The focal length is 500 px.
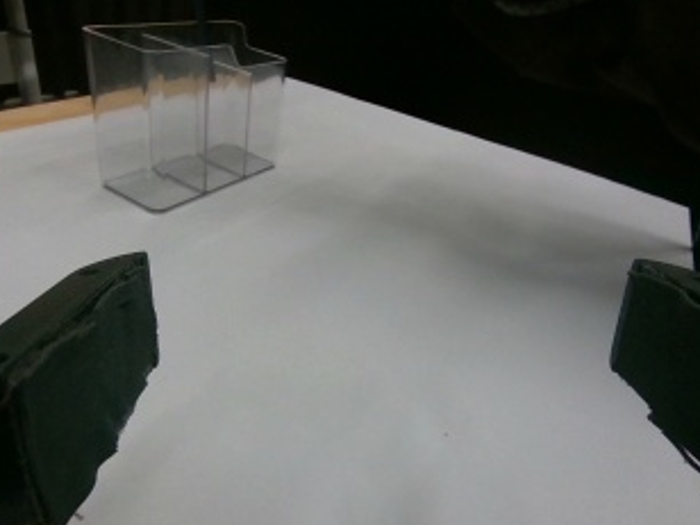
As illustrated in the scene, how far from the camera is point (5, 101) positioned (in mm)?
1935

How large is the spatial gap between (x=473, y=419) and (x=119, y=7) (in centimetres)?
257.1

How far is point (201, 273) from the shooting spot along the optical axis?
274 millimetres

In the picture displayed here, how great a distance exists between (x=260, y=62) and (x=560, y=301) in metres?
0.274

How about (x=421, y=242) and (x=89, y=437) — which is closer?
(x=89, y=437)

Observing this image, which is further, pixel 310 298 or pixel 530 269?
pixel 530 269

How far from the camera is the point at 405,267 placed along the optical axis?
0.317 m

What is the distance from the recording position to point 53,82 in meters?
2.081

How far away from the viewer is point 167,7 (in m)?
2.398

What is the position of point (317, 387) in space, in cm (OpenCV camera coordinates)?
(-1.5, 5.6, 22.1)

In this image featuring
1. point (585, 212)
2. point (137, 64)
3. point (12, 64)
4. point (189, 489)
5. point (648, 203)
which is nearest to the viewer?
point (189, 489)

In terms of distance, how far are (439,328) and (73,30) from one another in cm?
240.6

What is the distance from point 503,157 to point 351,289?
313 mm

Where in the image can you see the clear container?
(180, 112)

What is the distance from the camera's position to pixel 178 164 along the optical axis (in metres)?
0.317

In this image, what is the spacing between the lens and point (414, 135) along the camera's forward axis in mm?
541

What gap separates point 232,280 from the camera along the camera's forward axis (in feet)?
0.899

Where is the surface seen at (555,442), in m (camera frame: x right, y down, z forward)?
(0.091, 0.080, 0.220)
